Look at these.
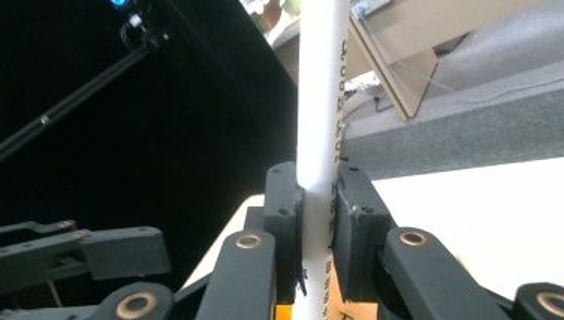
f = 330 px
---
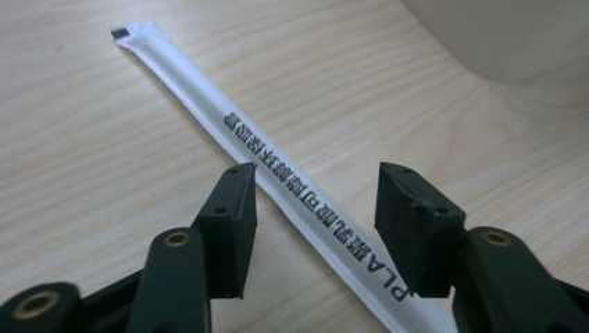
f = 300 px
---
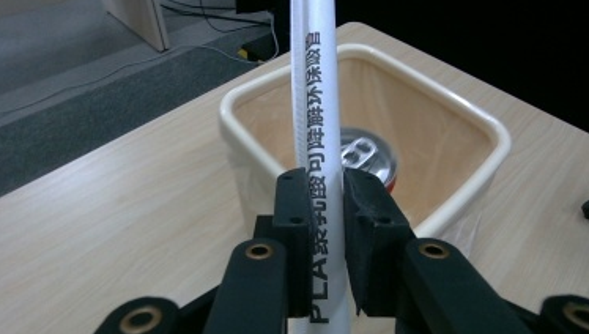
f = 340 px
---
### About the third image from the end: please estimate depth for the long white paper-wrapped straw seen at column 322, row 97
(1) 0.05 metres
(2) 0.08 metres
2

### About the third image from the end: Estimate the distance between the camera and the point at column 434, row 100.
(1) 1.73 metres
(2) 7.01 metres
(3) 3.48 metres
1

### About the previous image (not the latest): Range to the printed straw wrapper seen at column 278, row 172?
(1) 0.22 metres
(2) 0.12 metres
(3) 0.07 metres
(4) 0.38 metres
2

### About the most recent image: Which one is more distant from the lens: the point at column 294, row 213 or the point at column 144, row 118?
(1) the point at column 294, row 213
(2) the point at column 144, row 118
2

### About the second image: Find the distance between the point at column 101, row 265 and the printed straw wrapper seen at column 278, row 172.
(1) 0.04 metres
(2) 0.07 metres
2

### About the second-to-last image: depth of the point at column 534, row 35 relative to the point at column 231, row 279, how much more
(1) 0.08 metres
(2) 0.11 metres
1

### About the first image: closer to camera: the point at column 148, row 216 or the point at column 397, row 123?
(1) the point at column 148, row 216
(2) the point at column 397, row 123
1

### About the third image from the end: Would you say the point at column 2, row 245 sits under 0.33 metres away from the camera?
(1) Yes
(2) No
1

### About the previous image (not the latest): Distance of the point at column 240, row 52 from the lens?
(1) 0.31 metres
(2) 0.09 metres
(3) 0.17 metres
3

